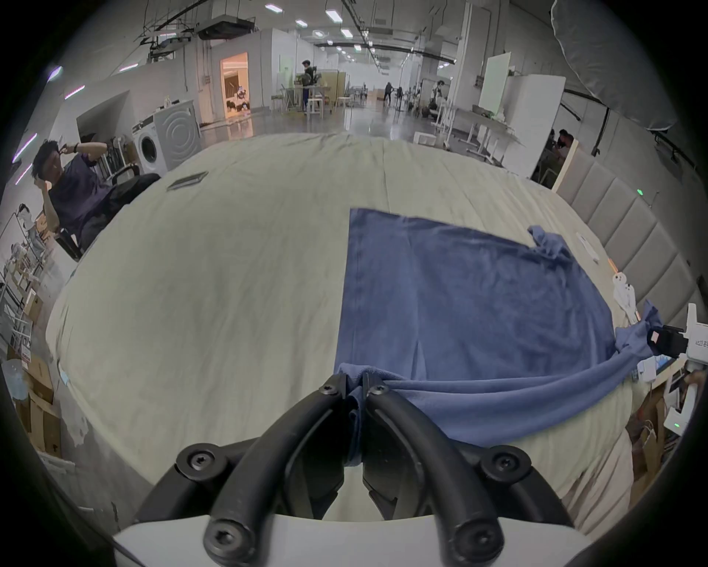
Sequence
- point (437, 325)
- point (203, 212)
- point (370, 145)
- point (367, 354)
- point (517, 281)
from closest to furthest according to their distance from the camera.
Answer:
point (367, 354), point (437, 325), point (517, 281), point (203, 212), point (370, 145)

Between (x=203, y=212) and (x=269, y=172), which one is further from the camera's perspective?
(x=269, y=172)

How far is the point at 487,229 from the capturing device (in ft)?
1.262

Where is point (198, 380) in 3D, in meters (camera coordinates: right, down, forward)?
(-0.169, 0.104, 0.172)

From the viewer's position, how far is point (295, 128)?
9.700ft

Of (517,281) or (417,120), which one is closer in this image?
(517,281)

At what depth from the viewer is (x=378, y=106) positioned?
4.791 metres

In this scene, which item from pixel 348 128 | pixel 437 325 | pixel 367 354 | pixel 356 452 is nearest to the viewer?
pixel 356 452

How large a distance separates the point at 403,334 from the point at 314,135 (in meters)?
0.903

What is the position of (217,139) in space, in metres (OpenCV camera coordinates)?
(-2.679, -2.824, 2.881)

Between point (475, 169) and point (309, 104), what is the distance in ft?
14.351

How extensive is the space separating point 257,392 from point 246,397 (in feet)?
0.042

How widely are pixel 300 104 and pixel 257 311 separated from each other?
6395 mm

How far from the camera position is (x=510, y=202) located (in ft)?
1.679

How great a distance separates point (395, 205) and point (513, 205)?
0.429 m

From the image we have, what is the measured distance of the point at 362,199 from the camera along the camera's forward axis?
1.311 feet

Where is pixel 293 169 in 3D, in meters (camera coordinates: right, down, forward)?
(-0.161, -0.303, 0.488)

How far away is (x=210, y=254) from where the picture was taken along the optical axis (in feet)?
0.933

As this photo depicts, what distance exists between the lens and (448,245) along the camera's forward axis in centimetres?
33.1

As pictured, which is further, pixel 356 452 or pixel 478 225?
pixel 478 225

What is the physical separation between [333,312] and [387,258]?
0.376 feet

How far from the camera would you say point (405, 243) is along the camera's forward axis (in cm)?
32.0

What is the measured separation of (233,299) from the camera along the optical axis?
0.239 metres
